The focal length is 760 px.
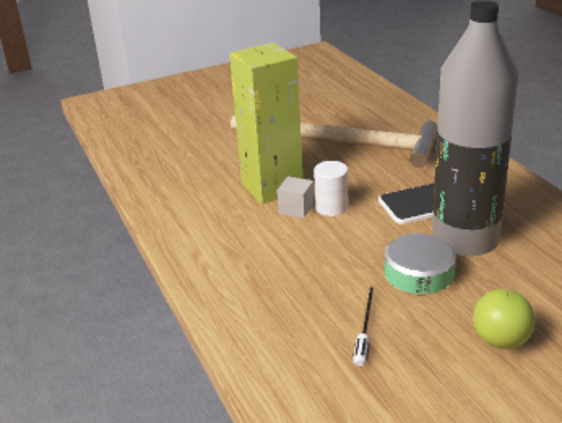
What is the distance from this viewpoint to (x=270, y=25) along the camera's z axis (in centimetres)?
205.4

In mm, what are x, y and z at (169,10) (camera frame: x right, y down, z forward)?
(-285, -513, 1911)

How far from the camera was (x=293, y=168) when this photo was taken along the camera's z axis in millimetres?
1075

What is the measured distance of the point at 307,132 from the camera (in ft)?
4.017

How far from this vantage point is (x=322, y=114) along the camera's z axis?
4.309ft

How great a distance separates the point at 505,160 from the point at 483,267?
0.137 metres

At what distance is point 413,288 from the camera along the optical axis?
88.8 centimetres

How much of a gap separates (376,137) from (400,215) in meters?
0.207

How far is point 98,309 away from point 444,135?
1455 millimetres

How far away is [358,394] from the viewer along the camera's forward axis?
2.535 feet

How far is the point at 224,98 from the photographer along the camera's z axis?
4.565 ft

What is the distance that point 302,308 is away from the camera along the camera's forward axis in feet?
2.913

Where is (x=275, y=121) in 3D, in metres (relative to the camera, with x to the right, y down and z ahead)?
(-0.008, -0.123, 1.022)

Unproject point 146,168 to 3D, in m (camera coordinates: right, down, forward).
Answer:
(-0.210, -0.068, 1.186)

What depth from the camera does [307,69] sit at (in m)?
1.488
